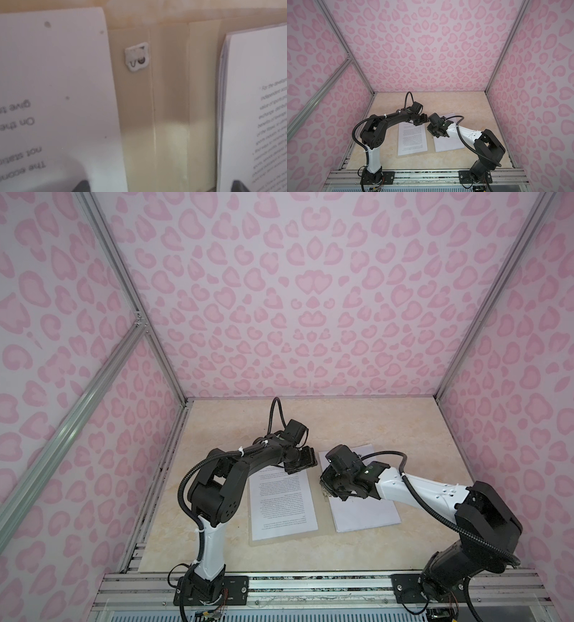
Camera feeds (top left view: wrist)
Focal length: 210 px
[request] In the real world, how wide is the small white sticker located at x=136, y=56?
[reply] Somewhere near 12 mm.
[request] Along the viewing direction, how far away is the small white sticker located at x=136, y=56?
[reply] Somewhere near 99 mm.
